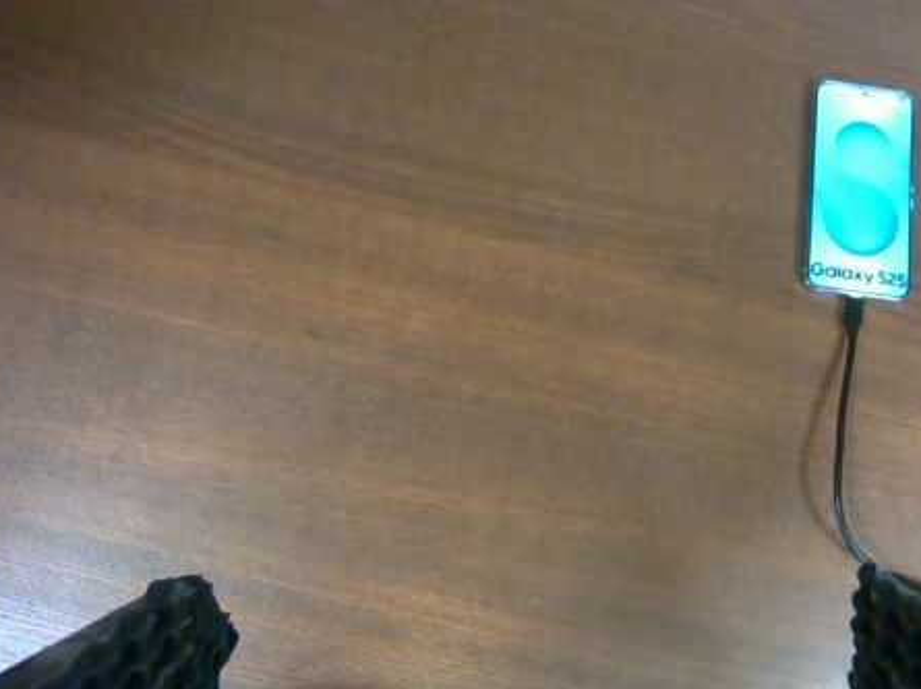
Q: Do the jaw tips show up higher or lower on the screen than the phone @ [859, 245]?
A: lower
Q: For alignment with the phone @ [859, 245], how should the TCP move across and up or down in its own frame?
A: 20.5 cm right, 4.5 cm down
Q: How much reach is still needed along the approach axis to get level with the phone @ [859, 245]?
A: 35.9 cm
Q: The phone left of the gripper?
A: no
